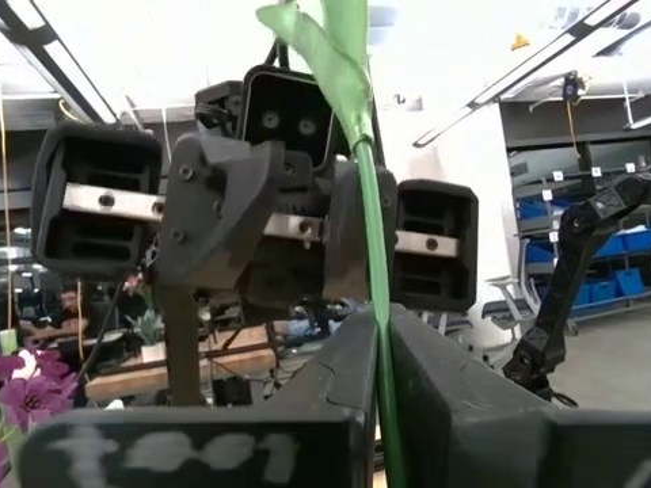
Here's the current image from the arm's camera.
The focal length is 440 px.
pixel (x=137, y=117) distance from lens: 13 ft
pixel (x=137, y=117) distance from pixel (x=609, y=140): 18 ft
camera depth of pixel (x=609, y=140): 18 ft
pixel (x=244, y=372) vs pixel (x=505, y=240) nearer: Pixel (x=244, y=372)
